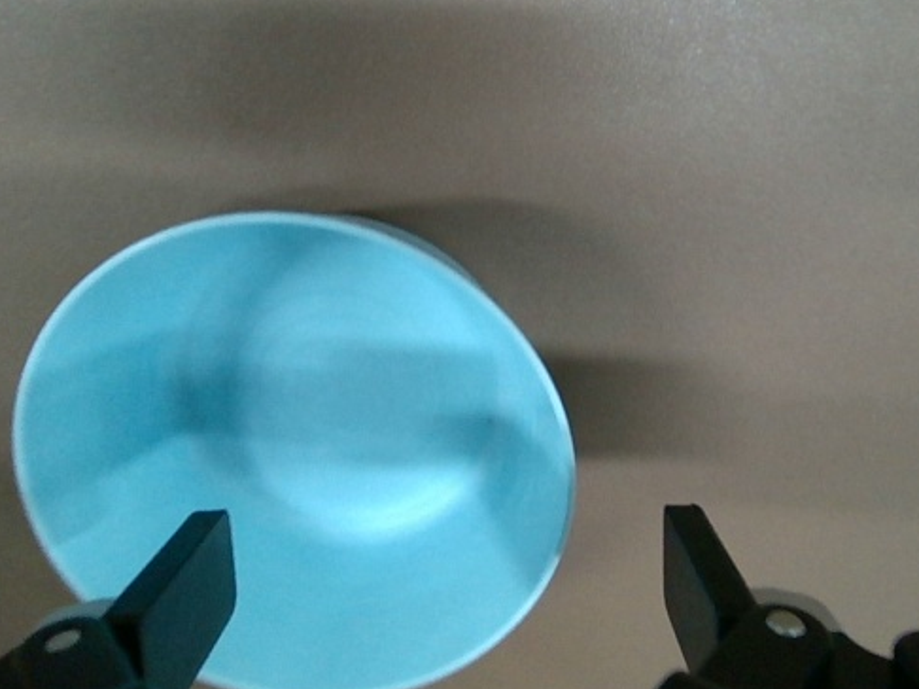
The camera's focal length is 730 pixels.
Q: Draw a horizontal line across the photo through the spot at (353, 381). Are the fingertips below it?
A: Yes.
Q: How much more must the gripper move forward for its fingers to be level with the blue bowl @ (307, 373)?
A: For the fingertips to be even with the blue bowl, the arm must advance 3.8 centimetres.
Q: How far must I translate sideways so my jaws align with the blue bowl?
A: Measured sideways from the fingers, the position of the blue bowl is 4.1 centimetres to the left.
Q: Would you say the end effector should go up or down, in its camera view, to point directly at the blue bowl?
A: In the wrist camera image, pointing straight at the blue bowl requires the gripper to move up.
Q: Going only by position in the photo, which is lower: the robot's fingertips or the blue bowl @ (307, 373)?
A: In the photo, the robot's fingertips appear lower than the blue bowl @ (307, 373).
